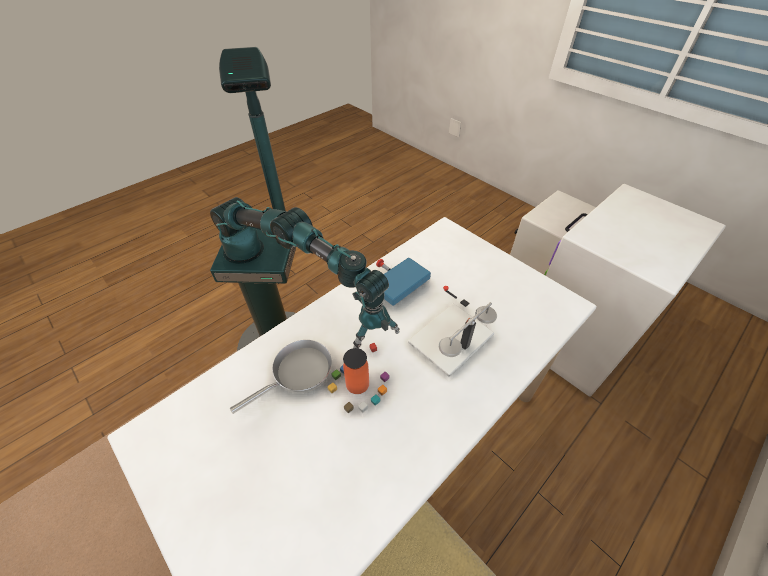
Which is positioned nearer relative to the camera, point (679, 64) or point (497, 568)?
point (497, 568)

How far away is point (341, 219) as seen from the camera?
3175 millimetres

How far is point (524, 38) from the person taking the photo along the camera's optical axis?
2.663m

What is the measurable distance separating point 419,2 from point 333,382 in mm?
3181

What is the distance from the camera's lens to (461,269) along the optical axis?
1685 mm

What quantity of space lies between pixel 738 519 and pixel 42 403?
3.435m

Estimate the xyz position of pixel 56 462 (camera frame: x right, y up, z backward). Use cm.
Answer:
(-159.3, -84.9, -189.3)

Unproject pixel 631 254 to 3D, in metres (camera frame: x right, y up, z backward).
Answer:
(1.047, 0.142, -1.646)

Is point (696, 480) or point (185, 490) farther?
point (696, 480)

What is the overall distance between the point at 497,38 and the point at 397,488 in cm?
300.9

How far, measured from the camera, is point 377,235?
3.040 m

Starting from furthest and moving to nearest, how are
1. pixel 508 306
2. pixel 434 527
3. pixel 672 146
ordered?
pixel 672 146
pixel 508 306
pixel 434 527

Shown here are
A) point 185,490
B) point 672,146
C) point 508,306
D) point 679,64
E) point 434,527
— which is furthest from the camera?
point 672,146

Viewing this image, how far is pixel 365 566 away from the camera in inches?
38.53

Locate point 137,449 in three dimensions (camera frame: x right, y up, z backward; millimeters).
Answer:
(-741, -485, -1170)

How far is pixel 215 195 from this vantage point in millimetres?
3402

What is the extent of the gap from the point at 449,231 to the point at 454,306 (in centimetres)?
48.1

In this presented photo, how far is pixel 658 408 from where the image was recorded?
2.080m

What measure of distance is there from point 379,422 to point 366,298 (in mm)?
405

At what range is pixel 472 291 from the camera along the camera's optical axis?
1.599m

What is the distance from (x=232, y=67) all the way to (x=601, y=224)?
1621mm

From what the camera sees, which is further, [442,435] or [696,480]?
[696,480]

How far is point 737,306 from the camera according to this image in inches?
100.45
